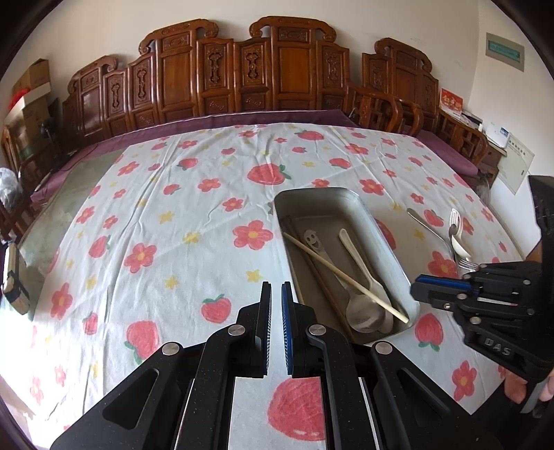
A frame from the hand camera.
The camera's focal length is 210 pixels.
The spot at pixel (383, 77) — depth, in inches? -> 39.0 inches
How far does the metal spoon at (364, 307) lie from the point of view of this shot, in inches? -> 8.0 inches
Tell me how far it is between the spot at pixel (313, 414) and the chopstick at (342, 275). Measure in inches. -> 6.2 inches
I need to know: is the tray at (369, 242) over 22 inches from the camera? (Y/N) -> N
How much deeper does the spot at pixel (248, 171) sit in the image than the white spoon at (360, 260), in inches? -> 6.0 inches
Next, the distance between the spot at pixel (334, 138) and the tray at (369, 242). Measure in inches. -> 16.0 inches
Compare the spot at pixel (318, 388) with the chopstick at (342, 275): which one is closer to the camera? -> the spot at pixel (318, 388)
